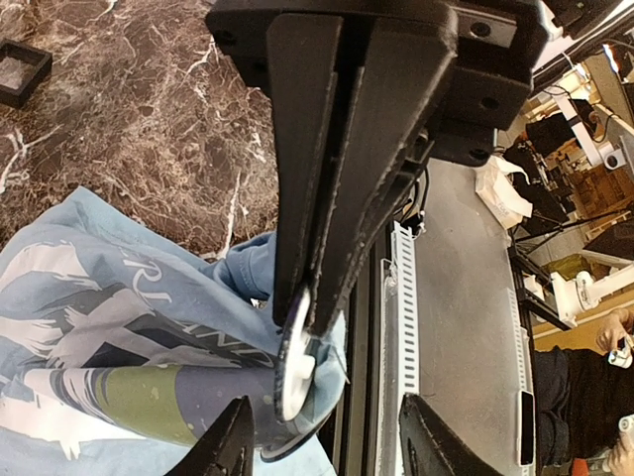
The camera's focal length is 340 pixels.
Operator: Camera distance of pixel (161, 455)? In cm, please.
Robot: About 16 cm from the camera.
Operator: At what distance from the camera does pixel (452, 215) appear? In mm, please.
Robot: Close to 608 mm.
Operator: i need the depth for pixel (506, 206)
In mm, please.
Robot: It's 705 mm away.
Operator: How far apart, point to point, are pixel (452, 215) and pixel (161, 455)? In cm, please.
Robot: About 60 cm.
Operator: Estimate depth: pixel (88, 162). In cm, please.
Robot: It's roughly 26 cm from the lens.
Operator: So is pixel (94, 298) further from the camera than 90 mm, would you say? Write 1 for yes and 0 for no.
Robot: 1
